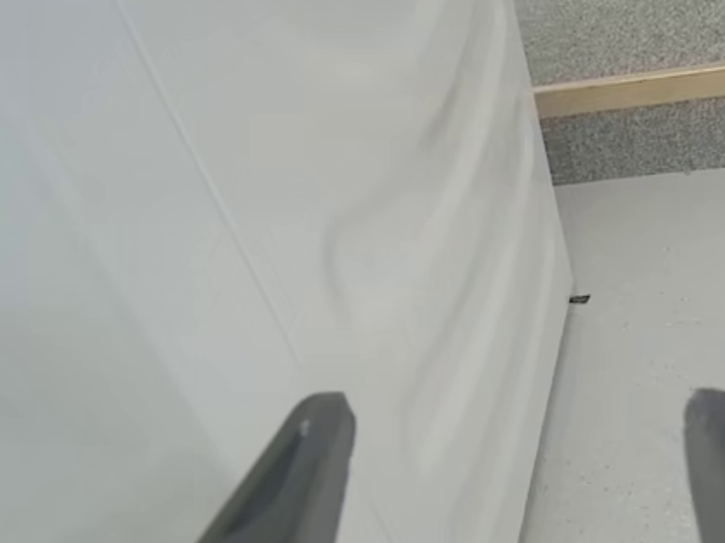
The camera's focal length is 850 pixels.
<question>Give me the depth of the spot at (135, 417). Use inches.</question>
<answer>around 10.9 in</answer>
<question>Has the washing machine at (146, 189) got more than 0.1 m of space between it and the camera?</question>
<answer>yes</answer>
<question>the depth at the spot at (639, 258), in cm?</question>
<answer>around 75.5 cm</answer>
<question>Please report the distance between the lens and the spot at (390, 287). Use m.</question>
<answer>around 0.391 m</answer>
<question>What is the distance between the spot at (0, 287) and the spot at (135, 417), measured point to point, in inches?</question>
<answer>around 2.1 in</answer>
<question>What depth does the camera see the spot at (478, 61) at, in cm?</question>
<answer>around 51.0 cm</answer>
